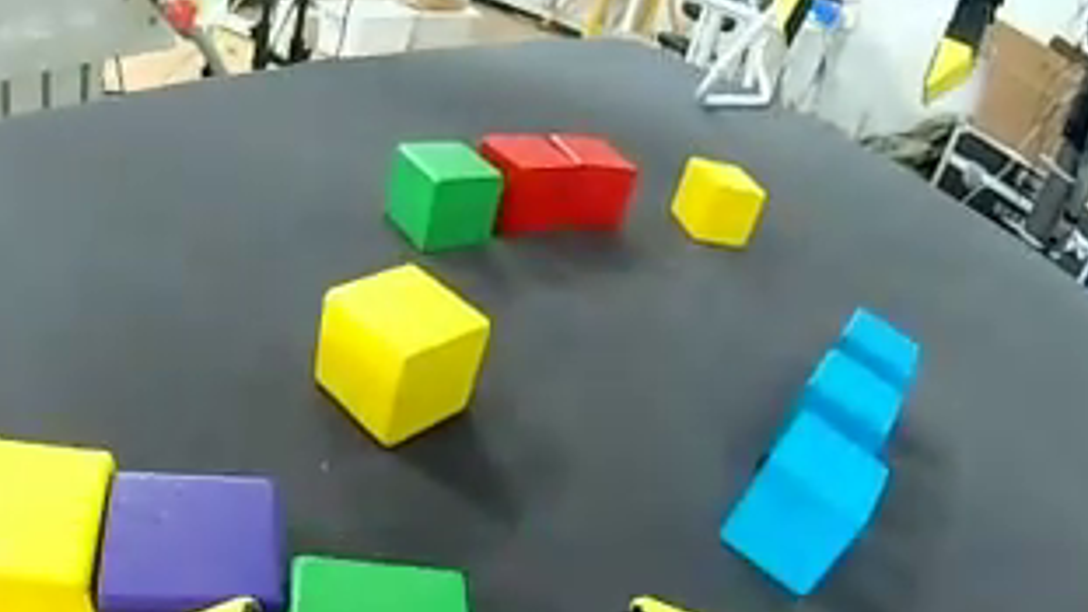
Not the length, the width: how wide is the yellow cube located at (404, 337)? Roughly is fine. Don't use digits. Answer: Two inches.
What distance separates the purple cube located at (194, 543) from the camera? Roughly is fine. Don't use digits. Answer: Four inches.
